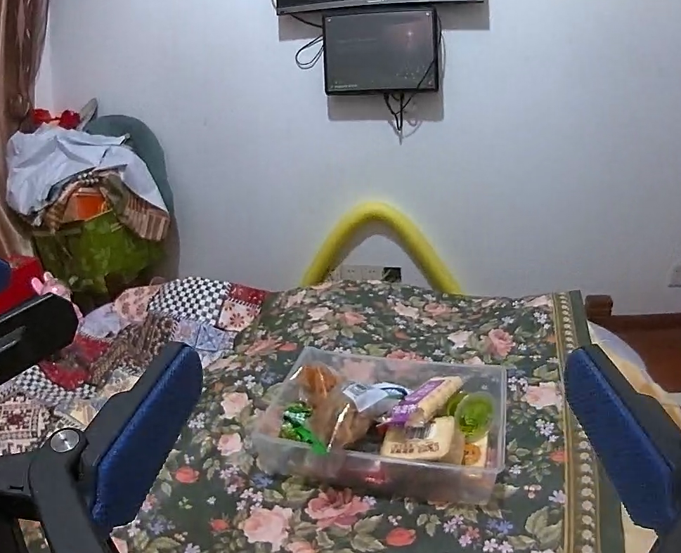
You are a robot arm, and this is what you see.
farther from camera (point (x=124, y=105) vs point (x=417, y=398)) = point (x=124, y=105)
farther target (point (x=631, y=493), point (x=48, y=264)) = point (x=48, y=264)
camera range to point (x=240, y=76) = 1.51 meters
point (x=94, y=155) depth value = 1.49 meters
camera-to-point (x=86, y=45) distance = 1.61 meters
